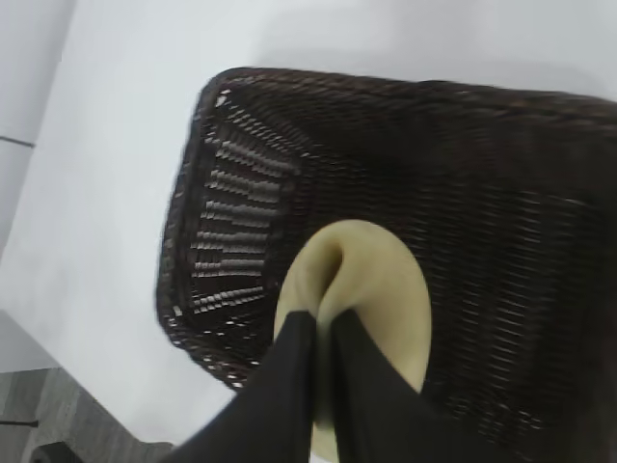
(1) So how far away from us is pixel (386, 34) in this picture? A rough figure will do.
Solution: 381 mm
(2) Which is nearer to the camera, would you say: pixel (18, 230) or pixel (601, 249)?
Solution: Pixel (601, 249)
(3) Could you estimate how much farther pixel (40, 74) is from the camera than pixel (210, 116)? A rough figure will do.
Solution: 360 mm
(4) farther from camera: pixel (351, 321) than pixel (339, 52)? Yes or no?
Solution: No
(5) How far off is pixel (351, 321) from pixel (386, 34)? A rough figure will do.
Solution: 322 mm
